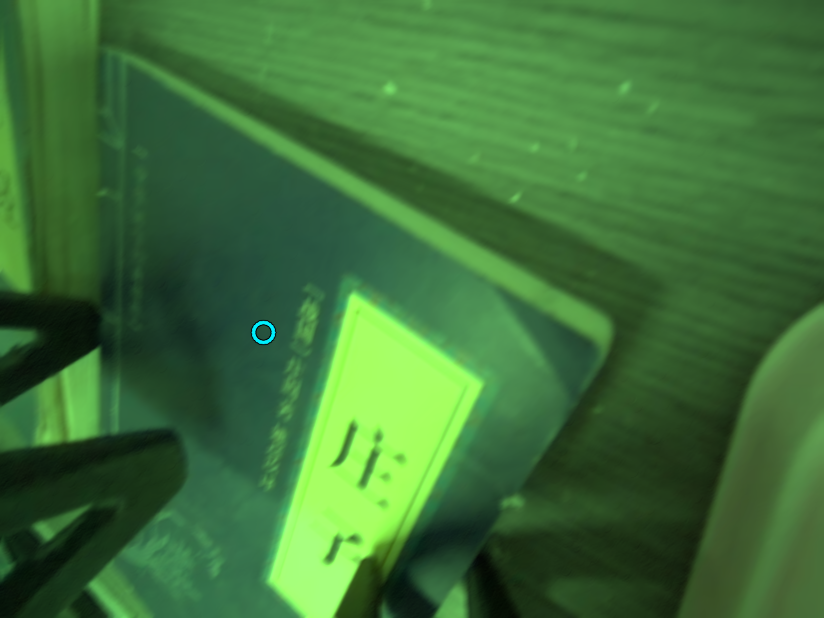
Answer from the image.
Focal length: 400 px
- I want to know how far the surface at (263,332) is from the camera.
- Roughly 9.4 centimeters.
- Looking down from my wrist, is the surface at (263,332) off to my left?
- Yes.
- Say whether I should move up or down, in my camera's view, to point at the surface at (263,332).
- Up.
